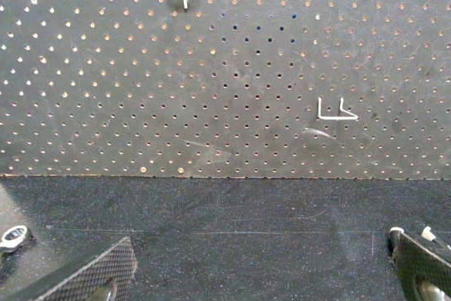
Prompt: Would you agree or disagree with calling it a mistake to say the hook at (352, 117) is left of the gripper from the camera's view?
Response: agree

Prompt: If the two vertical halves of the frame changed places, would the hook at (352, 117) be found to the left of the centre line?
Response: yes

